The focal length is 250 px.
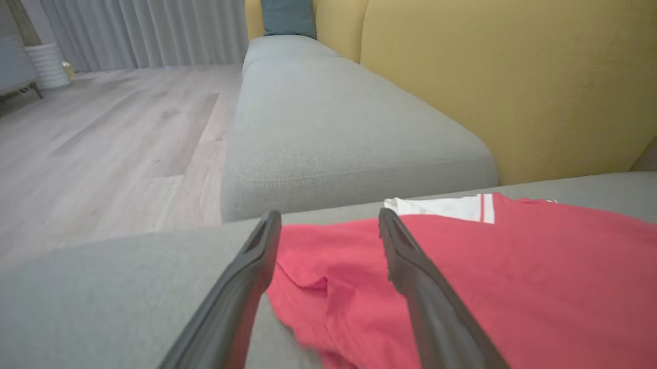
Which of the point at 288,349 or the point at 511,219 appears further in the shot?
the point at 511,219

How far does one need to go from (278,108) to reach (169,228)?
1.731ft

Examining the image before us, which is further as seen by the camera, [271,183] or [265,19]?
[265,19]

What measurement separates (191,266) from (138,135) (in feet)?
4.837

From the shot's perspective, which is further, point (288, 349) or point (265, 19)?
point (265, 19)

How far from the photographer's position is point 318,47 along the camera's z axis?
1530 millimetres

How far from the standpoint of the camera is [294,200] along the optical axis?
16.53 inches

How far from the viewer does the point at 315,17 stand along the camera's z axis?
2.160 meters

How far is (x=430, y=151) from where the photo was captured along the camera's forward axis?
0.473 metres

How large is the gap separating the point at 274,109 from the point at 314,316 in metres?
0.522

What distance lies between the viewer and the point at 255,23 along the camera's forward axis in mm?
2143

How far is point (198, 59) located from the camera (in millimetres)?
2918

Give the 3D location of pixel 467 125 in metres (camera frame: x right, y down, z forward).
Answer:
(0.350, -0.177, 0.626)

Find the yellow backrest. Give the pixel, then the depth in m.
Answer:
[513, 77], 0.492 m

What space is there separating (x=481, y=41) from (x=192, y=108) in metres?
1.703

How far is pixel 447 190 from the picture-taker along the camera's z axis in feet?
1.559

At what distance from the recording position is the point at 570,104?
414 mm

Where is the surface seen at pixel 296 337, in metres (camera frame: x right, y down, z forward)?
(-0.020, 0.089, 0.156)
